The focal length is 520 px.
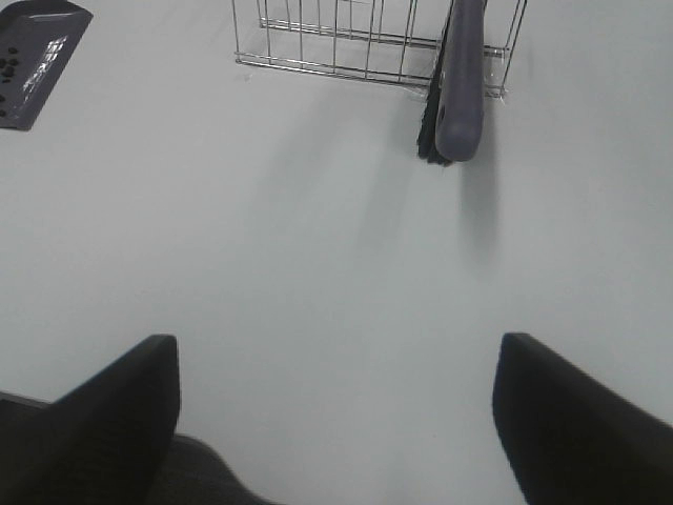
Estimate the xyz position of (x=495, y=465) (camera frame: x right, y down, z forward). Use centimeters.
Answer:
(9.8, 14.3, 32.8)

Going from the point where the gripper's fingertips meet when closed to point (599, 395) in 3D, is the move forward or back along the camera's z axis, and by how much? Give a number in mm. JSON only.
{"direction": "back", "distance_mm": 30}

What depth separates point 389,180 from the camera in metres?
0.48

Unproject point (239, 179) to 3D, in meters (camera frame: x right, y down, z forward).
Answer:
(-0.088, -0.049, 0.473)

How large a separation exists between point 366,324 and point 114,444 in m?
0.30

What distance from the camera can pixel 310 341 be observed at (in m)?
0.38

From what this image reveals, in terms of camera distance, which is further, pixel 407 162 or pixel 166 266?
pixel 407 162

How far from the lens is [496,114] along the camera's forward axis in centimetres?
54.5

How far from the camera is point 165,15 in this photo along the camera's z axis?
0.64 metres

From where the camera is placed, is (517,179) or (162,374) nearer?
(162,374)

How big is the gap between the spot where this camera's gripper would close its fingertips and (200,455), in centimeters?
24.4

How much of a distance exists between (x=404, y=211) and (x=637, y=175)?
0.23 meters

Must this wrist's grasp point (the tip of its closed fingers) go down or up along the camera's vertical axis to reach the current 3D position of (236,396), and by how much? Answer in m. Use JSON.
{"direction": "down", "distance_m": 0.076}

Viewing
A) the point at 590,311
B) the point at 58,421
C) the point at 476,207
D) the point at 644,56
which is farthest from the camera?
the point at 644,56

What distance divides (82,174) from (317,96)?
0.787 feet

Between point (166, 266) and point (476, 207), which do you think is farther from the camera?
point (476, 207)

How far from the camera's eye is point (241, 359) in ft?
1.20

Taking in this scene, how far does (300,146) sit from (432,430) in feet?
0.93

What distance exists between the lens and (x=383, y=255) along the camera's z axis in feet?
1.40

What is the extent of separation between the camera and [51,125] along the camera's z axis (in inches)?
19.97

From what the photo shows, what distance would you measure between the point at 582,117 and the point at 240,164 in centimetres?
35.1

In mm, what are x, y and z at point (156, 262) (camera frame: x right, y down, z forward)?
(-141, 22, 414)

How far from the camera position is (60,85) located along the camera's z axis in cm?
54.5

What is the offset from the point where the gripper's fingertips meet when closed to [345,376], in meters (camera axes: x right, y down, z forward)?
(0.006, 0.066, 0.240)

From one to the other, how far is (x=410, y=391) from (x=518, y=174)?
0.795 ft

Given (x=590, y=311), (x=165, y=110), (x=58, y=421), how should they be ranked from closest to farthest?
(x=58, y=421), (x=590, y=311), (x=165, y=110)

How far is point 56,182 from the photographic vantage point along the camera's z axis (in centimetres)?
46.3
